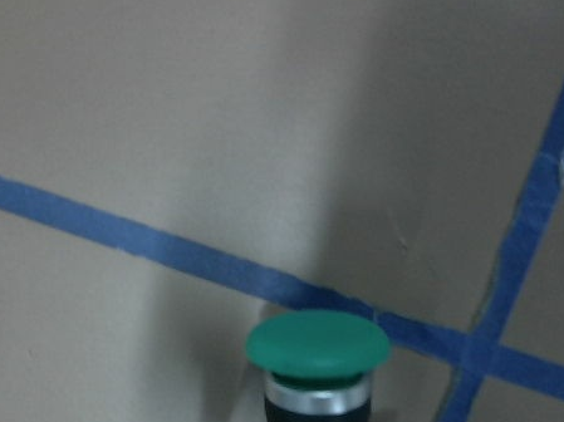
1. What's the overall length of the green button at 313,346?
1.5 in
